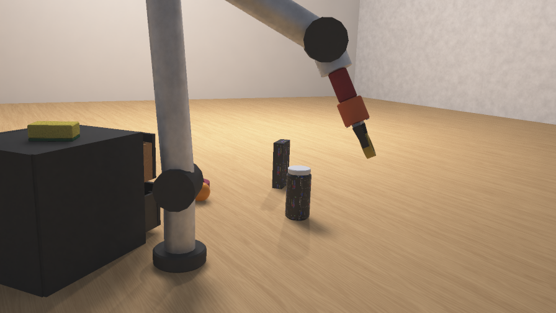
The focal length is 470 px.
1. In terms of distance from the camera, by what margin does the jar near (298, 192) exceed the surface at (168, 233)? (in m) Digits only.
0.313
2. Who is nearer to the camera, the surface at (535, 308) or the box near (280, 163)?
surface at (535, 308)
3. In this picture, how far from the camera is the sponge near (53, 131)? (in m) Digits only.
0.963
4. What's the camera depth reading for the surface at (274, 192)? (in m) Digits only.
1.643
5. How far does the surface at (161, 238) lie from the point of view of this shot? (in m) Digits only.
1.205
6. In this picture, how far from the camera is the surface at (342, 267)? (in m) Digits only.
1.076
7. Quick check: how far is the jar near (298, 192) from the box near (280, 163)? (in m) Digits only.
0.330
8. how far away is the surface at (355, 265) from the camera in this shot
(in m) Digits only.
1.091
